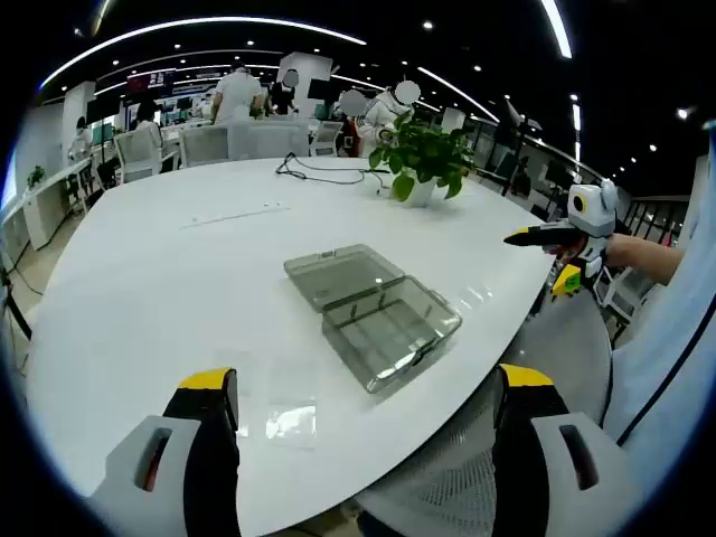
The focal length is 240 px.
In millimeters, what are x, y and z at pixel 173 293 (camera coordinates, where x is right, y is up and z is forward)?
(-296, -42, 278)

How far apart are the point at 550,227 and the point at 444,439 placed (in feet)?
1.139

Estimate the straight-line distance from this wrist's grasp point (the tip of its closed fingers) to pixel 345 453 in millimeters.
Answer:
144

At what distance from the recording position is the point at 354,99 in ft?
13.357

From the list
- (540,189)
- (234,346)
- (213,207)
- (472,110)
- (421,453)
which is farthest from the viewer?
(472,110)

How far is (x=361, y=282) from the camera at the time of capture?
0.360m

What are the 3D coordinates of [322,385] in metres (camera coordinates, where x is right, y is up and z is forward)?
(-0.046, -0.134, 0.240)

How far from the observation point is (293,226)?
50.7cm

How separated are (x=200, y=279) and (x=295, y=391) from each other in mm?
243

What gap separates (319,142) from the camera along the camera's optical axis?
2602 mm

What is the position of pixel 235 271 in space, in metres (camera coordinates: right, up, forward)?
(-0.216, -0.007, 0.355)

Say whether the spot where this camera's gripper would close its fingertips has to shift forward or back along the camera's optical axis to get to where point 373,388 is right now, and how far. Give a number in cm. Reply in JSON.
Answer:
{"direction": "forward", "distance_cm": 11.8}

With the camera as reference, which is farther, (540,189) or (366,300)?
(540,189)

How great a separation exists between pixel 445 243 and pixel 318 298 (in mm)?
416

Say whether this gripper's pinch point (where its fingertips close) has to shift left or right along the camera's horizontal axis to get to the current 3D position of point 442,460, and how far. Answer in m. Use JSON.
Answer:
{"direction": "right", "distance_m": 0.084}

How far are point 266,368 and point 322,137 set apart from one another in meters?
2.934

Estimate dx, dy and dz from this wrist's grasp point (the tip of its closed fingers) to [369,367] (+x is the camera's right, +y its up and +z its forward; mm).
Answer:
(2, -44, 109)

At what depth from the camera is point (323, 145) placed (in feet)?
8.809

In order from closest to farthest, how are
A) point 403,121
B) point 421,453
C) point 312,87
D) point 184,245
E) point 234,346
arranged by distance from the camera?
point 421,453 < point 234,346 < point 184,245 < point 403,121 < point 312,87

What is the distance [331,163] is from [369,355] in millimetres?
1008

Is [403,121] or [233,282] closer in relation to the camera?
[233,282]

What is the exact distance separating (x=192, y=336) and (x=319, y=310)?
0.177 metres

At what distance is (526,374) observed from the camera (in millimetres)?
82

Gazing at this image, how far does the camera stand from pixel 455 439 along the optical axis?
21.1cm

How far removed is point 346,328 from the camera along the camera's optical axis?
31.3cm

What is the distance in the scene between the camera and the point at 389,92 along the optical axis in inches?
54.17
